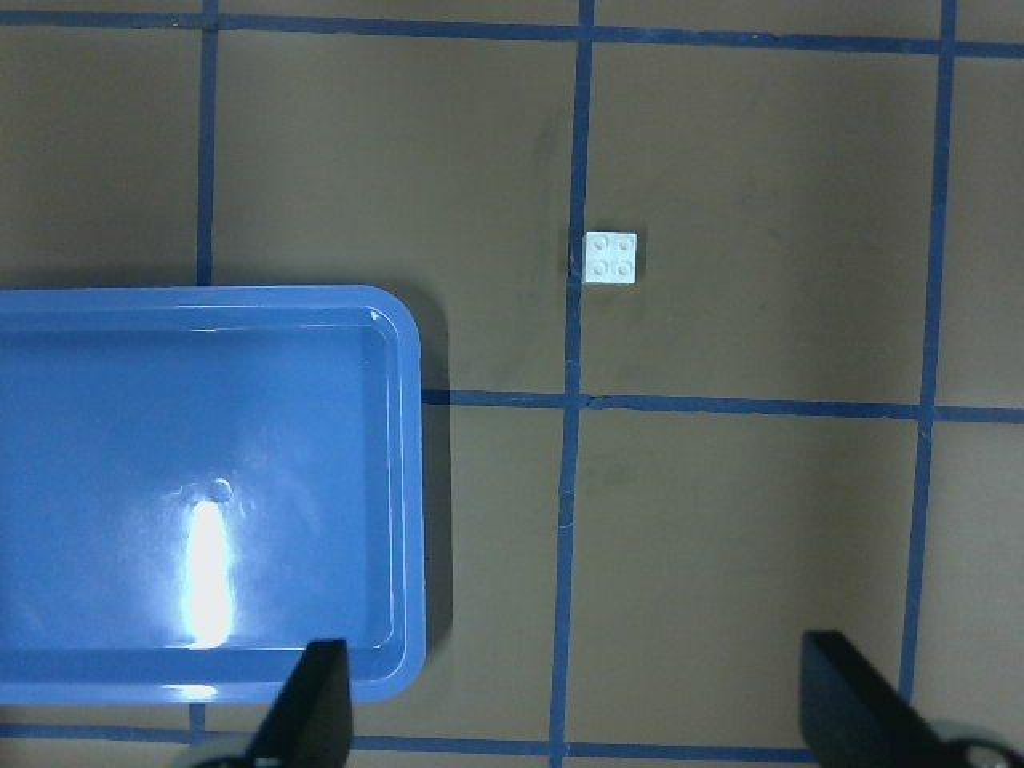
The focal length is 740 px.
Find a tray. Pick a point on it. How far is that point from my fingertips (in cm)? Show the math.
Where the fingertips would meet: at (570, 652), depth ≈ 16.0 cm
Tray: at (194, 482), depth ≈ 50.0 cm
Ahead = object depth - fingertip depth = 50.0 - 16.0 = 34.0 cm
Right of the fingertips ≈ -22.7 cm
Down from the fingertips ≈ 0.8 cm
Straight-line distance = √(ahead² + right² + down²) = √(34.0² + (-22.7)² + 0.8²) = 40.9 cm
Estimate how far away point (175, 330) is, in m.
0.49
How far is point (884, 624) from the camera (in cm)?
50.9
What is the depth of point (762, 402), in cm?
50.1
